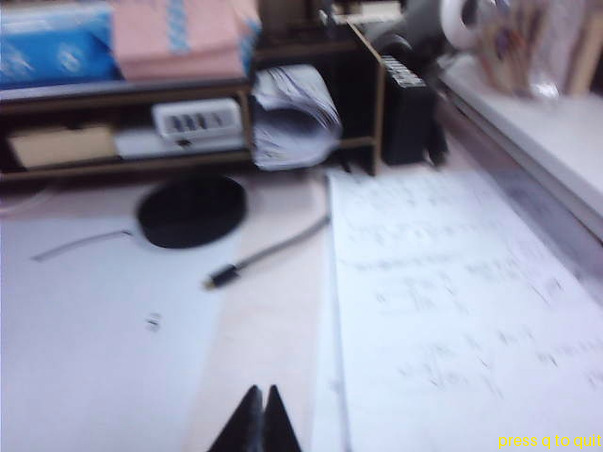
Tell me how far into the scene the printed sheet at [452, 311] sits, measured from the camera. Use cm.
29.0
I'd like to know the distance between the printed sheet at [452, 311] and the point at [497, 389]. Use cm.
6.1
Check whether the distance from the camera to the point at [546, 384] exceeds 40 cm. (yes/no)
No
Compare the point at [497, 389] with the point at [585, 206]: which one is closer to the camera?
point at [497, 389]
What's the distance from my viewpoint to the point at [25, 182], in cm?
47.9
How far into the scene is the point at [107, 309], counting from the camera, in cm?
31.3
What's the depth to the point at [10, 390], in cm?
25.9
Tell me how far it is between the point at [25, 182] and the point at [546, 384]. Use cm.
52.5
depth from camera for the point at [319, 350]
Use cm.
27.1
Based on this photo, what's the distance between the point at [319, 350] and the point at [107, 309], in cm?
16.0
